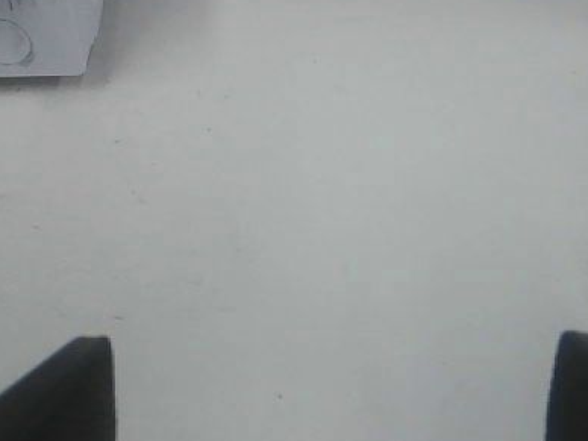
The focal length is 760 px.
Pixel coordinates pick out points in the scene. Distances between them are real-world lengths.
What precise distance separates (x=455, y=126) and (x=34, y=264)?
27.8cm

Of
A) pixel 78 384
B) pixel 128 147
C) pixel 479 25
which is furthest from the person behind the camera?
pixel 479 25

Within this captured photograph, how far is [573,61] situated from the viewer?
1.814ft

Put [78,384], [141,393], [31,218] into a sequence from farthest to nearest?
[31,218] > [141,393] > [78,384]

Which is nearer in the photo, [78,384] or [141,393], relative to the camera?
[78,384]

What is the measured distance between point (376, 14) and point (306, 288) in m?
0.262

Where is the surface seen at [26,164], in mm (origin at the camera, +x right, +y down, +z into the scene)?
(-165, -35, 479)

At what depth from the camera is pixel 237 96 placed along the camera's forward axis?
52.2 cm

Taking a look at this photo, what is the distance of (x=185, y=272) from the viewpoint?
0.429 m

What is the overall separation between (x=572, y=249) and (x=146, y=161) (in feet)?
0.871

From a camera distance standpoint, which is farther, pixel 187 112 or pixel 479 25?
pixel 479 25

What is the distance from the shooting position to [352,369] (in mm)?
392

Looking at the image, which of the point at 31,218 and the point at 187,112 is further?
the point at 187,112

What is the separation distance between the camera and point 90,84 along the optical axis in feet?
1.725

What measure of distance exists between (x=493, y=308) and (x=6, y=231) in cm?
27.9

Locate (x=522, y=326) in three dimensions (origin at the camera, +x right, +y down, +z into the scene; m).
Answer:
(0.124, 0.058, 0.408)

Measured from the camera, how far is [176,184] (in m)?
0.470

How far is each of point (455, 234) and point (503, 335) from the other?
2.79 inches

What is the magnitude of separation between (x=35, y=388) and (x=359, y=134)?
41.5 centimetres

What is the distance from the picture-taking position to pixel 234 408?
37.9 centimetres

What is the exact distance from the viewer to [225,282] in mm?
424

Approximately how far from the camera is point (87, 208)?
1.500ft

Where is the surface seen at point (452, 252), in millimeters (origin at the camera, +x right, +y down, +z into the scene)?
(93, 19, 439)
